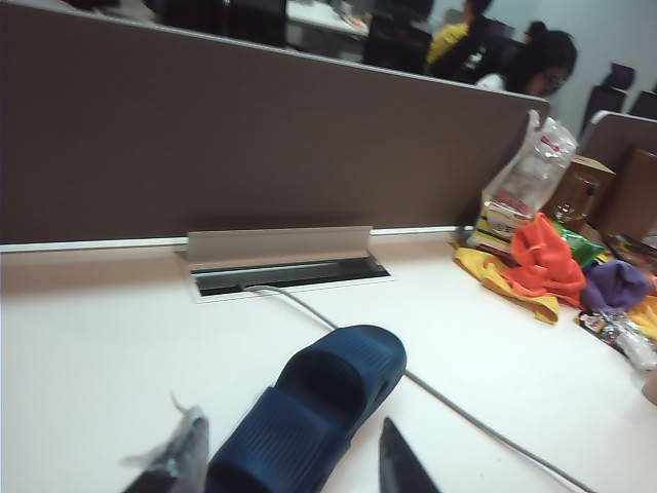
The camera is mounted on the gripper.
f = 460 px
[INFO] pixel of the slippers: (308, 410)
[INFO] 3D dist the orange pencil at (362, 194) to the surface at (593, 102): No orange pencil in this image.
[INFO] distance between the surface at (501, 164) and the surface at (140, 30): 77.7 cm.
